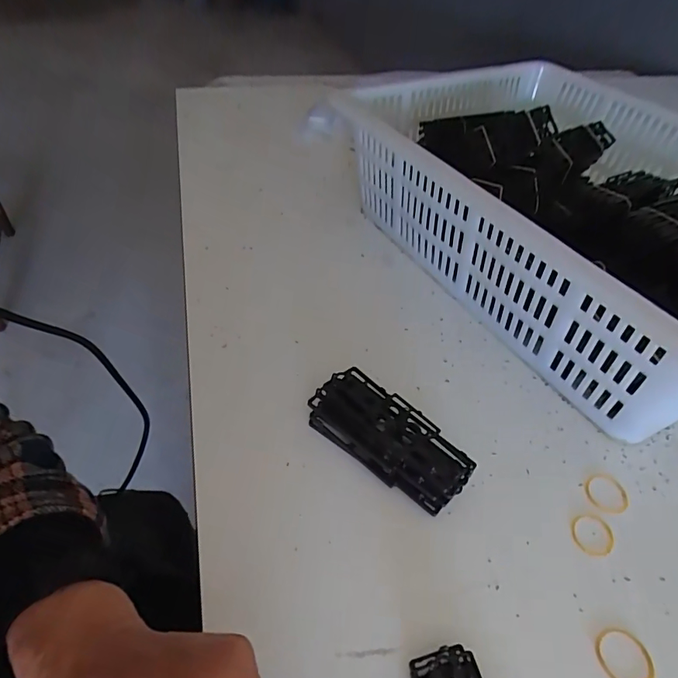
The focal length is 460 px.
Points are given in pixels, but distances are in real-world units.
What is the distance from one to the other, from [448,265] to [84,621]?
0.42 m

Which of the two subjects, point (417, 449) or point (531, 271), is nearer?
point (417, 449)

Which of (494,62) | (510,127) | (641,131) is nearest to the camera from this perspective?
(510,127)

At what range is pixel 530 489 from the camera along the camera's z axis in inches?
13.95

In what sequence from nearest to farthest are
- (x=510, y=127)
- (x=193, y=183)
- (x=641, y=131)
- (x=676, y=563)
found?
(x=676, y=563) → (x=510, y=127) → (x=641, y=131) → (x=193, y=183)

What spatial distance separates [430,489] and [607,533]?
0.14m

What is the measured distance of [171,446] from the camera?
1530 millimetres

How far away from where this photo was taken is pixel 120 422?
1431 mm

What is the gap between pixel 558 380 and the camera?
0.41 metres

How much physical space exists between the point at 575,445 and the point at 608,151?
0.44 metres

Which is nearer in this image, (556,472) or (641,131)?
(556,472)

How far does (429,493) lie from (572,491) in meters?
0.12

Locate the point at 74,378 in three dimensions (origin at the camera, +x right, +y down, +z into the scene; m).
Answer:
(-0.798, 0.118, 1.396)

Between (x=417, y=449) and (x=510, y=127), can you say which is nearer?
(x=417, y=449)

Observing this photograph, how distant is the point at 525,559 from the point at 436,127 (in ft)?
1.51

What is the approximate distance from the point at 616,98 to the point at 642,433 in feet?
1.59

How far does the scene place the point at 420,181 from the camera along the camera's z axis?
1.485 feet

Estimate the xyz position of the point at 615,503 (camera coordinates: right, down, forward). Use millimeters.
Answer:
(210, 125, 351)

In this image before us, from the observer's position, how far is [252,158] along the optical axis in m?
0.81

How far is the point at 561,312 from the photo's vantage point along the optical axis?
37.3cm

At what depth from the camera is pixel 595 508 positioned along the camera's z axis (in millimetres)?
348

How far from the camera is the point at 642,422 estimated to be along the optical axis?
36.4cm

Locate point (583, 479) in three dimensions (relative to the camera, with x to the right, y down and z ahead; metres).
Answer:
(0.193, 0.110, 0.363)
